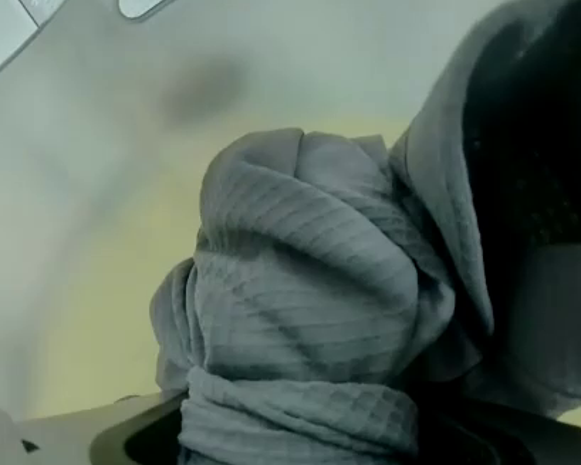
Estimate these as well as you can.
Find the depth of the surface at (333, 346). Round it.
7 cm.
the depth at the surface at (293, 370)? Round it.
6 cm.
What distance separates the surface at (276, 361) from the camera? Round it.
6 cm.
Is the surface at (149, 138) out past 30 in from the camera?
No.
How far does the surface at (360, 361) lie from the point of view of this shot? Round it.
6 cm.
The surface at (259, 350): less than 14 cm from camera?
Yes.
